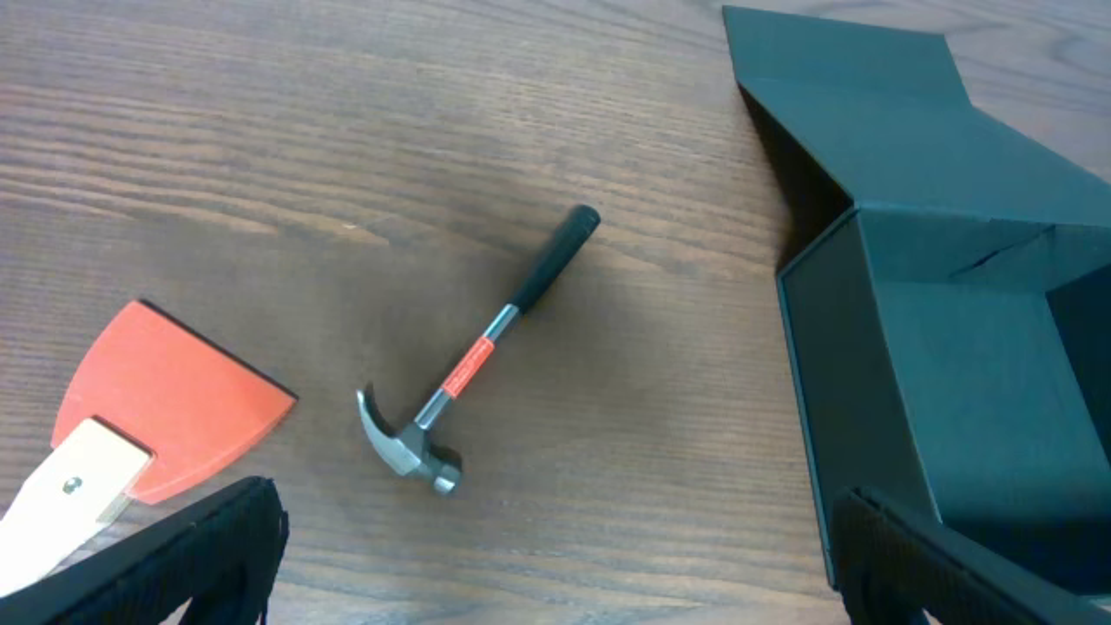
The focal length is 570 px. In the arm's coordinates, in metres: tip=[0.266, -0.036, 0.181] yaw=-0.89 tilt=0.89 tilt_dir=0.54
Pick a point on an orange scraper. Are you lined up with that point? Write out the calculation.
Orange scraper: at (167, 410)
Going straight down, the gripper lands at: (488, 547)
Error right in the image ~ -0.153 m
Error up in the image ~ 0.056 m
Image right, in the arm's axes = (cos(yaw), sin(yaw)) = (cos(-0.89), sin(-0.89)) = (0.629, -0.777)
Image up, in the arm's axes = (-sin(yaw), cos(yaw)) = (0.777, 0.629)
Move = error right * image right + error up * image up = -0.153 * (0.629, -0.777) + 0.056 * (0.777, 0.629) = (-0.053, 0.154) m
New position = tip + move = (0.266, -0.036) + (-0.053, 0.154) = (0.213, 0.118) m
Length of the move = sqrt((-0.053)**2 + 0.154**2) = 0.163 m
Lined up (within 0.02 m)? 0.163 >= 0.02, so no
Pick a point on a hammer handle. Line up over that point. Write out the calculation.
Hammer handle: at (577, 228)
Going straight down, the gripper lands at: (488, 547)
Error right in the image ~ 0.041 m
Error up in the image ~ 0.176 m
Image right, in the arm's axes = (cos(yaw), sin(yaw)) = (cos(-0.89), sin(-0.89)) = (0.629, -0.777)
Image up, in the arm's axes = (-sin(yaw), cos(yaw)) = (0.777, 0.629)
Move = error right * image right + error up * image up = 0.041 * (0.629, -0.777) + 0.176 * (0.777, 0.629) = (0.163, 0.079) m
New position = tip + move = (0.266, -0.036) + (0.163, 0.079) = (0.429, 0.043) m
Length of the move = sqrt(0.163**2 + 0.079**2) = 0.181 m
Already lined up (within 0.02 m)? 0.181 >= 0.02, so no
